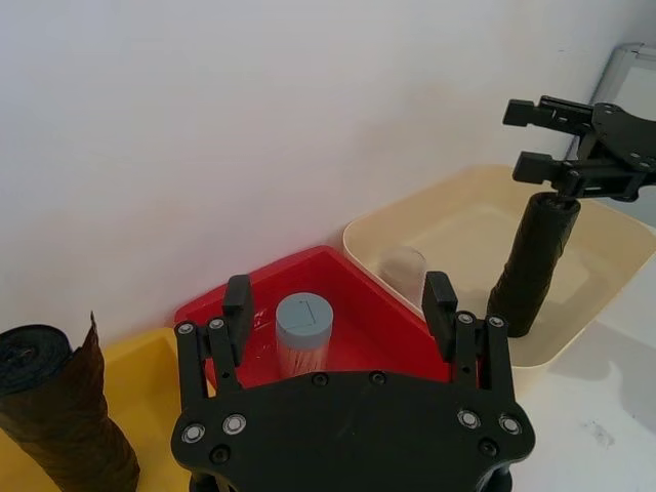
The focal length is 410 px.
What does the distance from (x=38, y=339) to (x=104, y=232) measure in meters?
0.099

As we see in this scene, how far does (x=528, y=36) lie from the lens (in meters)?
0.518

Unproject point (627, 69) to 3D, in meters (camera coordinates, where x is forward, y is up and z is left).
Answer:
(0.702, 0.318, -0.525)

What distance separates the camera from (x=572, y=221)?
0.349 metres

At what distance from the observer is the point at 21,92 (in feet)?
0.738

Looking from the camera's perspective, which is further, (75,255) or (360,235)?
(360,235)

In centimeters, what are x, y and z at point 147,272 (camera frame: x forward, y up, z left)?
(33.6, -1.8, 15.1)

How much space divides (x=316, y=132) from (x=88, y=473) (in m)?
0.310

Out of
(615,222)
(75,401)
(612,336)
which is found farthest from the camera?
(615,222)

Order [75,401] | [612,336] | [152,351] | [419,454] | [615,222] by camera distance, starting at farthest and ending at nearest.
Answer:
[615,222], [612,336], [152,351], [75,401], [419,454]

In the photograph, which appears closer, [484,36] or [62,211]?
[62,211]

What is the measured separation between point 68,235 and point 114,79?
0.112m

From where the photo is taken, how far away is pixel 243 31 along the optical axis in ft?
0.938

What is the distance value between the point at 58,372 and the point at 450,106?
0.467 meters

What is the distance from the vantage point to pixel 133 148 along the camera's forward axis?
27.9 cm

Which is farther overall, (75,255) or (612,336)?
(612,336)

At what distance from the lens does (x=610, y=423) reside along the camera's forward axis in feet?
1.225

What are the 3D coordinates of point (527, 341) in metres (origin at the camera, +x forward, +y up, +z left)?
(0.443, -0.101, -0.219)

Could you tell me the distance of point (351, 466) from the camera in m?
0.090

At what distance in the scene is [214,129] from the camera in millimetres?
310

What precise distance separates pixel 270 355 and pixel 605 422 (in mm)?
325

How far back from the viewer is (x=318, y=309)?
356 millimetres

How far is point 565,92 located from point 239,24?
2.008 feet
